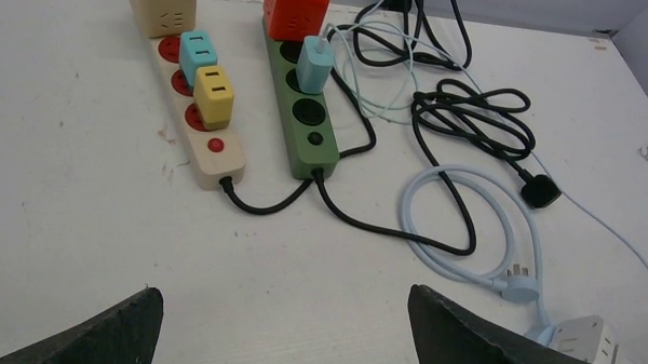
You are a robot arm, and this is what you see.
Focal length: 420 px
Suppose a fan blew on the beige power strip at pixel [214, 150] from the side that faces away from the centre of the picture. Which way would it get pushed, left or right?
[1] right
[2] left
1
Moving sideways at a steady speed, the beige power strip at pixel [214, 150] would exit the picture quickest by heading which way, right or left?
[1] left
[2] right
1
